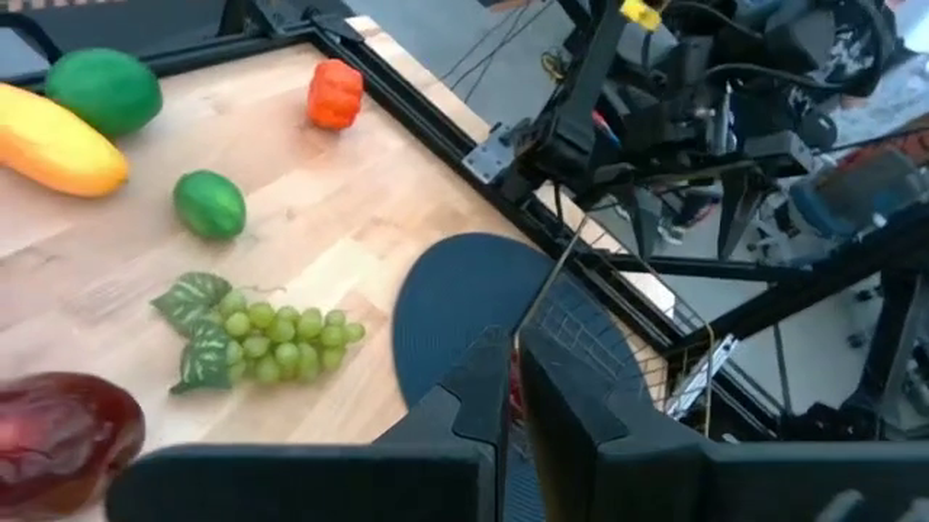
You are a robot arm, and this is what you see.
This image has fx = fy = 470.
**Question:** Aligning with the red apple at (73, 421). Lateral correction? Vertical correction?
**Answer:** Left 217 mm, then down 104 mm.

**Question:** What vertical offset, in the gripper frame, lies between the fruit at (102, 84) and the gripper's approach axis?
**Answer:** Up 65 mm.

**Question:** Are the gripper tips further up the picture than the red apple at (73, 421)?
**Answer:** Yes.

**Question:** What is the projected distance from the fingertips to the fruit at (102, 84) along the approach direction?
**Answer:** Around 310 mm.

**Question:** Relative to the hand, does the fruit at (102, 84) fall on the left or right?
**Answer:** Left.

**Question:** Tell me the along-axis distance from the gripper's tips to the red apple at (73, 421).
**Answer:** Around 104 mm.

